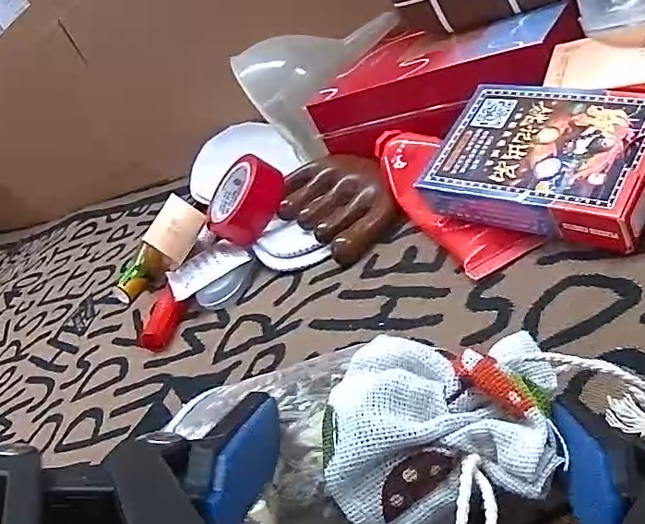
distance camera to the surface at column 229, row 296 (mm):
351
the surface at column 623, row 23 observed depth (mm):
238
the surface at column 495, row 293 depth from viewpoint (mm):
238
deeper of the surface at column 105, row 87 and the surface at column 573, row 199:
surface at column 105, row 87
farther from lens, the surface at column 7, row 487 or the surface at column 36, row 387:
surface at column 36, row 387
